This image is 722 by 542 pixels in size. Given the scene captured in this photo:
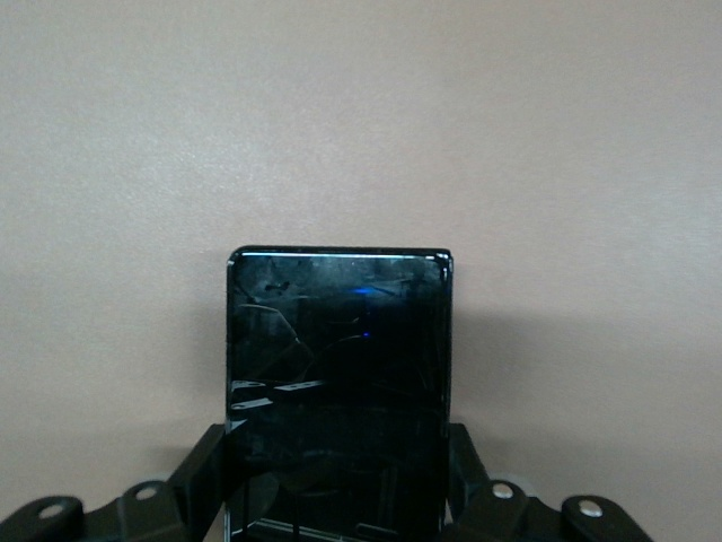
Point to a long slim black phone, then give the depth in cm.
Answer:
(339, 338), 12.8 cm

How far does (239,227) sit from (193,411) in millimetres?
69

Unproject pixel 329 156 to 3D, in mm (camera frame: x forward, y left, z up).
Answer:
(157, 12, 43)

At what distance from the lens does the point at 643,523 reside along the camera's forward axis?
17.0 centimetres

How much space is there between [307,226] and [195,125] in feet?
0.173

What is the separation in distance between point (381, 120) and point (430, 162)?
0.076 ft

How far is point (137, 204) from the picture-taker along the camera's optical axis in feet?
0.504

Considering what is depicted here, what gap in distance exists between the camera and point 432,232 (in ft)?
0.524

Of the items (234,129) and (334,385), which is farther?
(234,129)

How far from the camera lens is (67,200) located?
0.152 meters

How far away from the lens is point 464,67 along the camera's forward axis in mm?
157

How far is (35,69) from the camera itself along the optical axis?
0.149 metres

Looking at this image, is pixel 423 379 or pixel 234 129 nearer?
pixel 423 379

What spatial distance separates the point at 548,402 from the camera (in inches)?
6.52

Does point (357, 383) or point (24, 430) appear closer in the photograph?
point (357, 383)

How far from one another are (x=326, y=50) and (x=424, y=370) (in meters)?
0.116

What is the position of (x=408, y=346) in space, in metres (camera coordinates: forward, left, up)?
(0.128, -0.013, -0.020)

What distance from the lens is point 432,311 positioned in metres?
0.128
